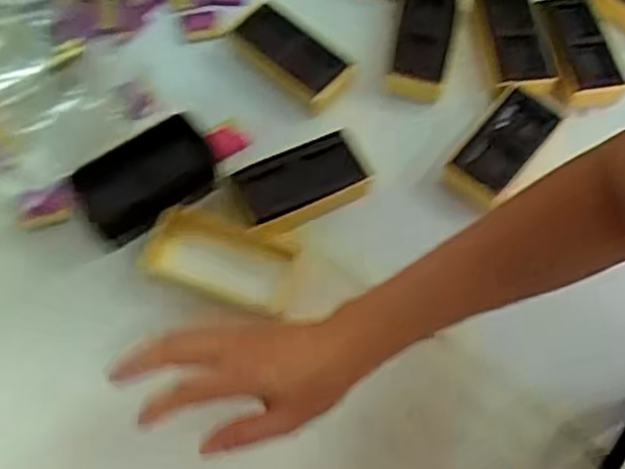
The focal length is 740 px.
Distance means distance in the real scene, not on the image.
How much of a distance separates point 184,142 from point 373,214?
0.550 feet

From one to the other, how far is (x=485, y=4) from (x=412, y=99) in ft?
0.412

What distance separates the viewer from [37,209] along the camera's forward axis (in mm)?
590

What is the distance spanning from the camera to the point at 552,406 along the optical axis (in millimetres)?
580

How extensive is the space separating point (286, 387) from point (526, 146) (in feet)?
1.089

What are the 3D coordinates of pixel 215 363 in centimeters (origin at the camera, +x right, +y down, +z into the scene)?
(-5.5, 7.3, 42.9)

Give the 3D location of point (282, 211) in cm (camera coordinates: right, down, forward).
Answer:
(-2.4, -1.9, 60.4)

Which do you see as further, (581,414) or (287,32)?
(287,32)

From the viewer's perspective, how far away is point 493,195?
620 mm

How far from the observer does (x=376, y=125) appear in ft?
2.120

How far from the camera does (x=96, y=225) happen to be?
0.598 meters

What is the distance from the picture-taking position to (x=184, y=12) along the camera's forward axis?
71.9 centimetres

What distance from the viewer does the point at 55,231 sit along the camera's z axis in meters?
0.598

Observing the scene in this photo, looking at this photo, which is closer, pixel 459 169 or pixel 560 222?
pixel 560 222

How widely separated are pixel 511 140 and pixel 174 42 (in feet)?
1.061

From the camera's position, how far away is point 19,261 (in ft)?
1.945

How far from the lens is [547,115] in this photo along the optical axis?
2.151 feet

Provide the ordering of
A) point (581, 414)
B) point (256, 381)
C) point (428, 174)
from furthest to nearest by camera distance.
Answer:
point (428, 174) → point (581, 414) → point (256, 381)

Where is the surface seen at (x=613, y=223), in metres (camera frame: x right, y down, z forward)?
(0.182, -0.007, 0.445)

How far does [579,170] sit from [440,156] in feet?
0.629

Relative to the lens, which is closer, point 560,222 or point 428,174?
point 560,222

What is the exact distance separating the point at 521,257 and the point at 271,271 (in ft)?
0.705

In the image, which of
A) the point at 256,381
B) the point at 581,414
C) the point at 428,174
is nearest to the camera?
the point at 256,381
